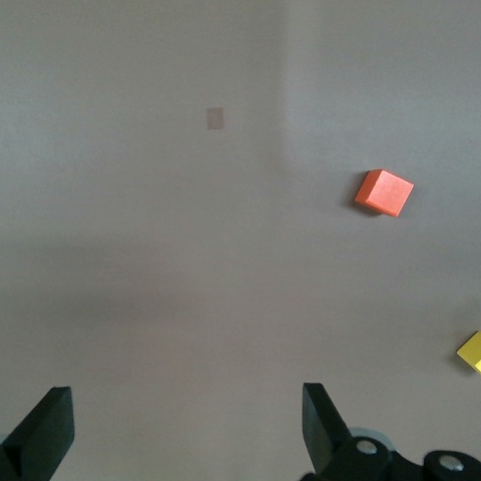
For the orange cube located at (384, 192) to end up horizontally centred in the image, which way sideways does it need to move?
Left.
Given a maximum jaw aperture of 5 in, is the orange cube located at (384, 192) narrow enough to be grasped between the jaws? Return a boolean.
True
